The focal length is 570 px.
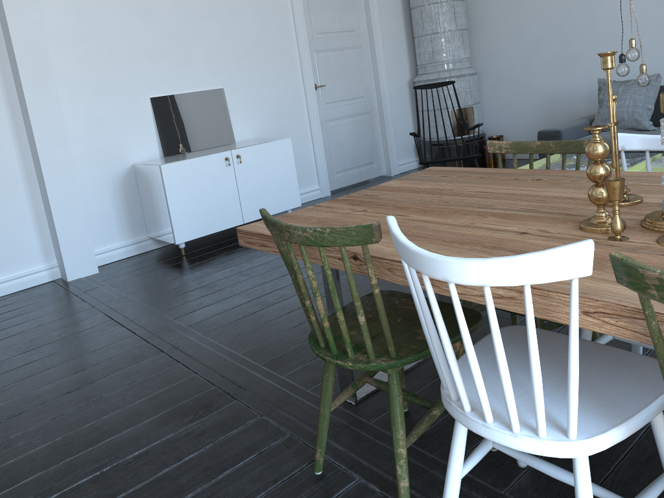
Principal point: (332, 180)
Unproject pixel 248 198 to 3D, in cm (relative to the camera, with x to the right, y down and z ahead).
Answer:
(-69, 14, 470)

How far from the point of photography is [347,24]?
6.13 meters

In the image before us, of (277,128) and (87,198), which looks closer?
(87,198)

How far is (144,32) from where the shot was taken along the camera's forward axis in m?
4.66

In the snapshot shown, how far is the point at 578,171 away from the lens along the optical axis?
78.8 inches

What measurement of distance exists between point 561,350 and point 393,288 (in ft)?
5.84

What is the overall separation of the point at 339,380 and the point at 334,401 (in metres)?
0.39

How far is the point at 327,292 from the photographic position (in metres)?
2.04

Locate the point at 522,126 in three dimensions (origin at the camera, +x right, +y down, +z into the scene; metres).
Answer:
(2.12, -0.60, 6.33)

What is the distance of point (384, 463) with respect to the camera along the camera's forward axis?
1719 millimetres

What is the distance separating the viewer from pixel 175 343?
2810 mm

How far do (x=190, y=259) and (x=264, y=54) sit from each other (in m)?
2.15

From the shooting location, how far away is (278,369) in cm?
241

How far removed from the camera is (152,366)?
2.61 m

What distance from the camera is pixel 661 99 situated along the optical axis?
1.27 m

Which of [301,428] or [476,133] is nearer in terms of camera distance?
[301,428]

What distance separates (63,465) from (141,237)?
2.88m

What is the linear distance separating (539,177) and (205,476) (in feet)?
4.86

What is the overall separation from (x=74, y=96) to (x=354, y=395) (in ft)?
11.1

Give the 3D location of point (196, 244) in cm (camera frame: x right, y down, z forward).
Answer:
(-112, 53, 472)

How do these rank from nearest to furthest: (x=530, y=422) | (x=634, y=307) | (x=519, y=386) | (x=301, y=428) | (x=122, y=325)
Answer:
(x=634, y=307), (x=530, y=422), (x=519, y=386), (x=301, y=428), (x=122, y=325)

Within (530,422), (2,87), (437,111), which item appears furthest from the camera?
(437,111)

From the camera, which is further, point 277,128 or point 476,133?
point 476,133
